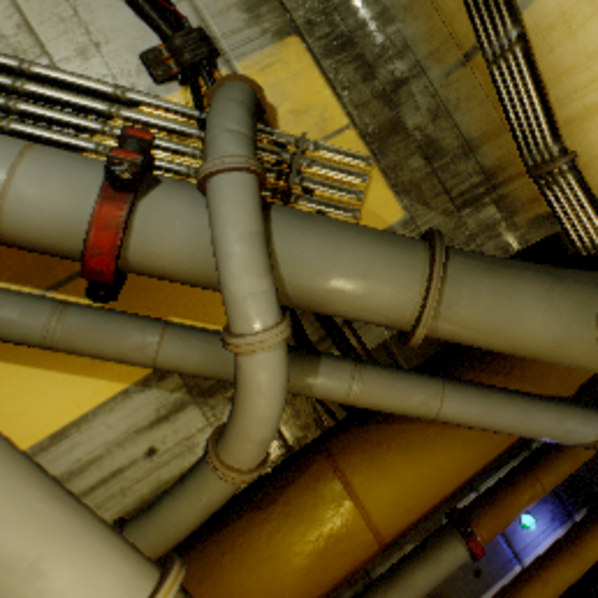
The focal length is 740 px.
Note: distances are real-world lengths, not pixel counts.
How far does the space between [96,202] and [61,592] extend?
1.54 m

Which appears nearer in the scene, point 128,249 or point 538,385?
point 128,249

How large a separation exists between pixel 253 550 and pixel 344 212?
6.06 ft

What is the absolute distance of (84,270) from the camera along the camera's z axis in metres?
3.75

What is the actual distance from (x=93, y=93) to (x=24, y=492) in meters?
2.12

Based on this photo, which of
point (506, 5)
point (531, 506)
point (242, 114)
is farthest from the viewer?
point (531, 506)

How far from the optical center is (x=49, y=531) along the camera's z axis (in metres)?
3.26

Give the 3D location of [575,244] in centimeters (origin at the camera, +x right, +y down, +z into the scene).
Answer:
(156, -30, 398)

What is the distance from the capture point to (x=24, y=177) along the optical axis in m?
3.64

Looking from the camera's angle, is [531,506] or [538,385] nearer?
[538,385]

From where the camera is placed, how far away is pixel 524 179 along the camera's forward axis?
430 centimetres

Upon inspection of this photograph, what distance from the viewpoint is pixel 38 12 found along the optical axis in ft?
14.2

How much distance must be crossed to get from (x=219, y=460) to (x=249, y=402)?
389 mm

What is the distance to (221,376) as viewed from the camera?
162 inches

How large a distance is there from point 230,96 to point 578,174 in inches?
73.3

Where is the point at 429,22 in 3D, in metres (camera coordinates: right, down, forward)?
(0.78, -1.68, 4.24)

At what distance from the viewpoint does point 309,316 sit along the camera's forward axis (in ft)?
14.8

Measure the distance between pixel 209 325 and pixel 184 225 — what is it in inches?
35.3

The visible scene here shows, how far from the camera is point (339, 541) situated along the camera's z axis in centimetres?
427

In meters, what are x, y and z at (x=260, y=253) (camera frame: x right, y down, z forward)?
(-0.15, -0.23, 3.56)

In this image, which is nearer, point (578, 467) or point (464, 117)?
point (464, 117)

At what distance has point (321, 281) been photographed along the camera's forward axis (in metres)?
3.78

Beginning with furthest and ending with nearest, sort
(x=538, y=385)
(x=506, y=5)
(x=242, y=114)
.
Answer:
(x=538, y=385)
(x=242, y=114)
(x=506, y=5)
